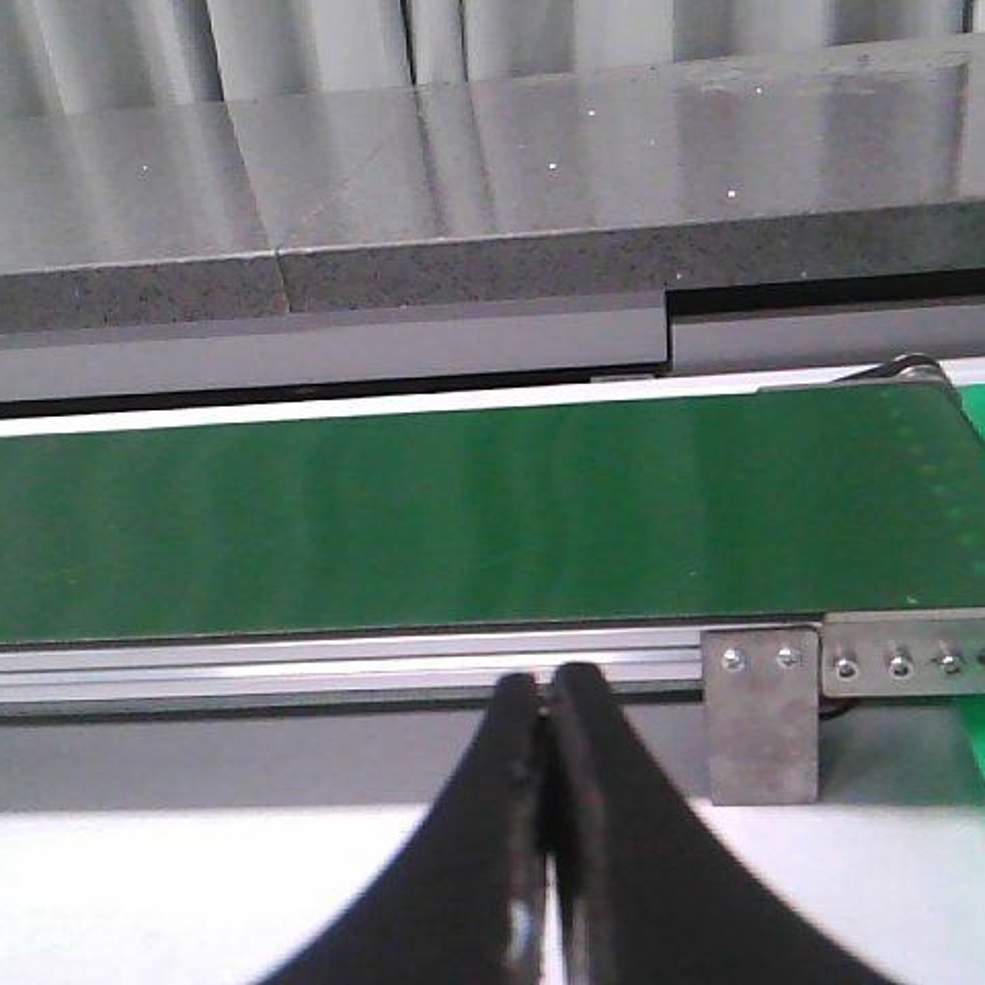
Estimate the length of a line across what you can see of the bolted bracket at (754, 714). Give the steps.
True size ≈ 3.3 cm
Edges: (706, 714), (817, 714)
Size in pixels = 817 - 706 = 111 px
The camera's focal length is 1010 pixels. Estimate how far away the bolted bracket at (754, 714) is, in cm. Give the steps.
Depth = focal length · true size / size in pixels = 1010 · 3.3 / 111 = 30.0 cm
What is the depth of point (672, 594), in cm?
30.7
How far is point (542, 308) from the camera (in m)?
0.60
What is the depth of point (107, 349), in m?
0.63
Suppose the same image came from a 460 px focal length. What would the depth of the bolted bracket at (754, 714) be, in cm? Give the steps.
Depth = focal length · true size / size in pixels = 460 · 3.3 / 111 = 13.7 cm
